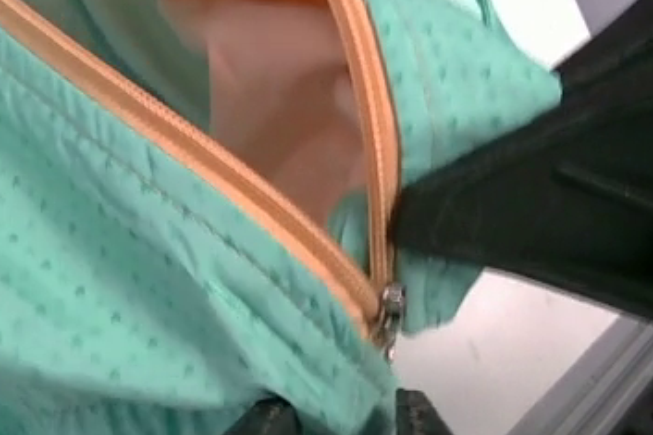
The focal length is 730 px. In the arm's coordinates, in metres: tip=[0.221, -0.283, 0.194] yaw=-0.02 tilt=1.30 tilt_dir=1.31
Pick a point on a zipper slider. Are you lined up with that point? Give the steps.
Zipper slider: at (389, 313)
Where the gripper would land if lowered straight down: (344, 405)
Offset right in the picture ~ 0.006 m
Offset up in the picture ~ 0.020 m
Picture right, in the arm's axes = (cos(yaw), sin(yaw)) = (cos(-0.02), sin(-0.02)) = (1.000, -0.020)
Picture up, in the arm's axes = (-sin(yaw), cos(yaw)) = (0.020, 1.000)
Move = offset right * picture right + offset up * picture up = 0.006 * (1.000, -0.020) + 0.020 * (0.020, 1.000) = (0.006, 0.020) m
New position = tip + move = (0.221, -0.283) + (0.006, 0.020) = (0.227, -0.263) m
Distance to move = sqrt(0.006**2 + 0.020**2) = 0.021 m
Lined up (within 0.02 m)? 0.021 >= 0.02, so no
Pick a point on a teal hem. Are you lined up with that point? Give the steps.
Teal hem: at (17, 245)
Where the gripper would land if lowered straight down: (344, 405)
Offset right in the picture ~ -0.059 m
Offset up in the picture ~ 0.032 m
Picture right, in the arm's axes = (cos(yaw), sin(yaw)) = (cos(-0.02), sin(-0.02)) = (1.000, -0.020)
Picture up, in the arm's axes = (-sin(yaw), cos(yaw)) = (0.020, 1.000)
Move = offset right * picture right + offset up * picture up = -0.059 * (1.000, -0.020) + 0.032 * (0.020, 1.000) = (-0.058, 0.033) m
New position = tip + move = (0.221, -0.283) + (-0.058, 0.033) = (0.163, -0.250) m
Distance to move = sqrt((-0.058)**2 + 0.033**2) = 0.067 m
Lined up (within 0.02 m)? 0.067 >= 0.02, so no
